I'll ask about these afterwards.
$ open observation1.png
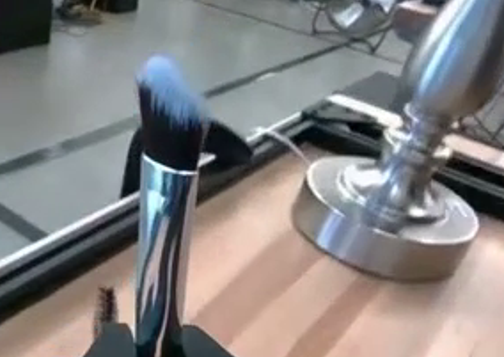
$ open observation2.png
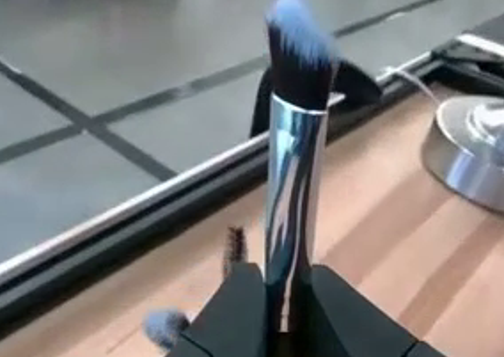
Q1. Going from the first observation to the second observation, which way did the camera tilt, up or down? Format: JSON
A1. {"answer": "down"}

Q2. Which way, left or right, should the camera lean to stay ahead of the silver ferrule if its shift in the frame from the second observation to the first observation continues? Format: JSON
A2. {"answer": "left"}

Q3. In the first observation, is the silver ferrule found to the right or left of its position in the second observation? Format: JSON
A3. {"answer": "left"}

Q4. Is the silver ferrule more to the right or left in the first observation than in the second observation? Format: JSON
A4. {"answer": "left"}

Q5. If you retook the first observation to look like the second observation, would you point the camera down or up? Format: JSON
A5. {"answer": "down"}

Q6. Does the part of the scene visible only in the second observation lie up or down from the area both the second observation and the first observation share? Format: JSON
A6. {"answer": "down"}

